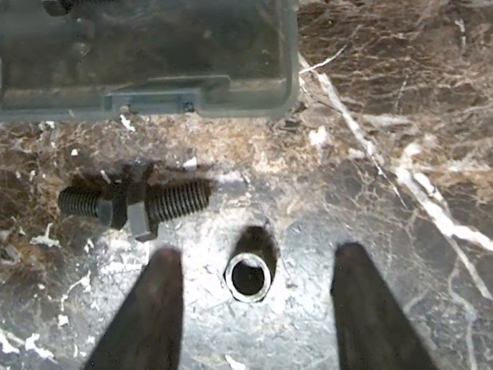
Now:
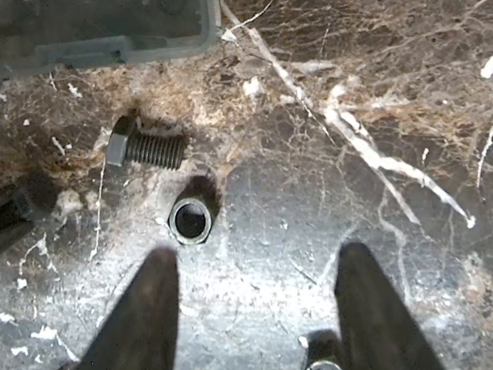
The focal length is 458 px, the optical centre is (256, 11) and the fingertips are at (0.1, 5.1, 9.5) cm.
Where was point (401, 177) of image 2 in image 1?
[476, 248]
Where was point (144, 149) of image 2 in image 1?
[198, 193]
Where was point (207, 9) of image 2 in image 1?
[290, 68]
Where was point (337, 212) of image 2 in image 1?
[403, 279]
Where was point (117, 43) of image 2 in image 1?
[189, 95]
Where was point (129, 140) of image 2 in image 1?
[183, 183]
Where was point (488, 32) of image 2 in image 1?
out of view
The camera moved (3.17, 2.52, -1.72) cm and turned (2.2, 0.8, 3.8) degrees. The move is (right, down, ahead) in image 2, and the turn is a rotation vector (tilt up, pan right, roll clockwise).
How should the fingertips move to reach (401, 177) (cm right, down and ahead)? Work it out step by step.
Same point in image 1: (476, 248)
Lens distortion: small
Without the rotation = (476, 248) rotated by (-2.2, -0.8, -3.8) degrees = (489, 254)
Disparity in x = 489 - 401 = 88 px
Pixels from centre = 489 - 256 = 233 px
Depth = (focal length × move right - pixels from centre × move ahead) / disparity = (458 × 3.17 - 233 × (-1.72)) / 88 = (1451.86 - (-400.76)) / 88 = 1852.62 / 88 = 21.1 cm
Right of the camera ≈ 6.7 cm
Down from the camera ≈ 7.1 cm
Offset = (right, down, depth) - fingertips = (6.7, 7.1, 21.1) - (0.1, 5.1, 9.5) = (6.6, 2.0, 11.6) cm
Between the fingers? no
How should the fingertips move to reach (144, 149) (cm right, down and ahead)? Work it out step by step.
Same point in image 1: (198, 193)
Lens distortion: small
Without the rotation = (198, 193) rotated by (-2.2, -0.8, -3.8) degrees = (203, 218)
Disparity in y = 218 - 149 = 69 px
Pixels from centre = 218 - 11 = 207 px
Depth = (focal length × move down - pixels from centre × move ahead) / disparity = (458 × 2.52 - 207 × (-1.72)) / 69 = (1154.16 - (-356.04)) / 69 = 1510.2 / 69 = 21.9 cm
Right of the camera ≈ -5.4 cm
Down from the camera ≈ 6.2 cm
Offset = (right, down, depth) - fingertips = (-5.4, 6.2, 21.9) - (0.1, 5.1, 9.5) = (-5.5, 1.1, 12.4) cm
Between the fingers? no
